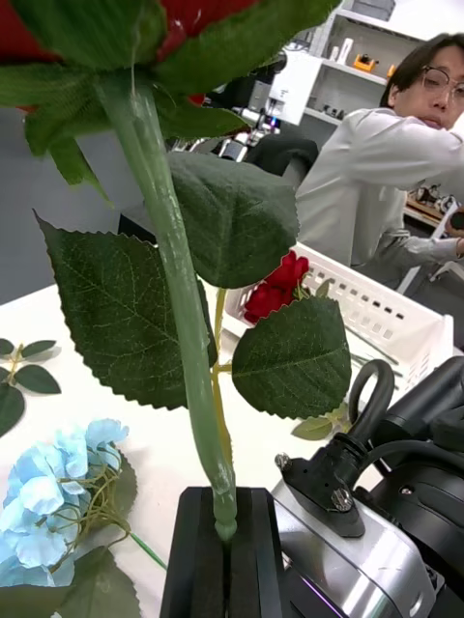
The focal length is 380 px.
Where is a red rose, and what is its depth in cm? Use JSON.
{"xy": [290, 271], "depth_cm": 67.6}
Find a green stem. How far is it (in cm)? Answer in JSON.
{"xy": [145, 547], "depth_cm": 33.7}
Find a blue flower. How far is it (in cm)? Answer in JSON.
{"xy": [45, 505], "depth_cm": 28.1}
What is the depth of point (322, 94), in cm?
520.4
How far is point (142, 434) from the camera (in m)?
0.45
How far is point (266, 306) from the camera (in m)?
0.67
